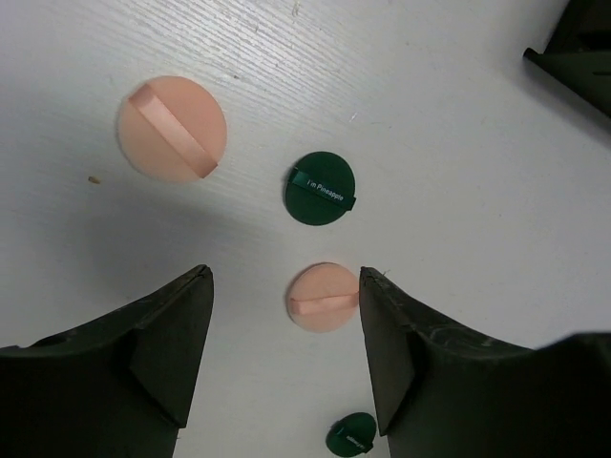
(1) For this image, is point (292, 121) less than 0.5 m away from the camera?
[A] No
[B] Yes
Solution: [B] Yes
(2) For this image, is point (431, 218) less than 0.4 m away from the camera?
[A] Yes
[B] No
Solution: [A] Yes
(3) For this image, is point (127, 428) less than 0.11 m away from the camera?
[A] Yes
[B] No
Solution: [A] Yes
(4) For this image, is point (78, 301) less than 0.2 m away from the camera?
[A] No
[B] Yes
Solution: [A] No
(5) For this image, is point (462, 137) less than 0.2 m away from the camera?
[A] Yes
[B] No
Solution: [B] No
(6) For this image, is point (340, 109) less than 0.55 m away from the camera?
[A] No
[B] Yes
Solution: [B] Yes
